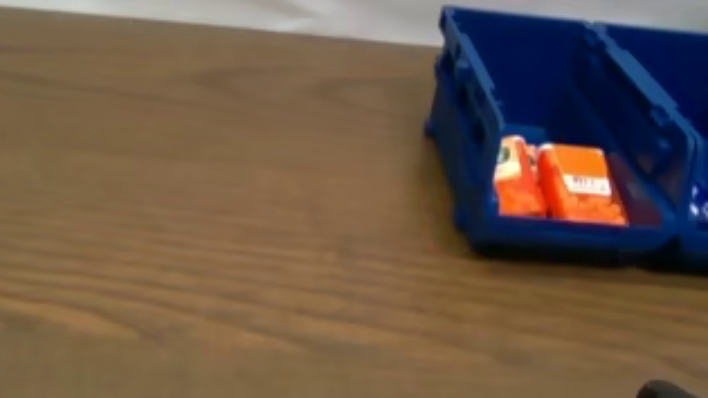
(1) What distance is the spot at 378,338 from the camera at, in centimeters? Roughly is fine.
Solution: Somewhere near 34 cm.
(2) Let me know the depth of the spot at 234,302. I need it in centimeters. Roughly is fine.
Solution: I'd estimate 34 cm.
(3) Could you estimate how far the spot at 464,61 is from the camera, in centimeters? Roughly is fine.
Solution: 41 cm from the camera.
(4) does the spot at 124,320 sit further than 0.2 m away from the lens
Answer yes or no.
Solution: yes
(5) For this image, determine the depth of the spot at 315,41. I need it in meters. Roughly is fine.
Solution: 0.59 m or so.
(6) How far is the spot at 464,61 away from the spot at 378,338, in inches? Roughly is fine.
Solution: Straight line: 6 in.
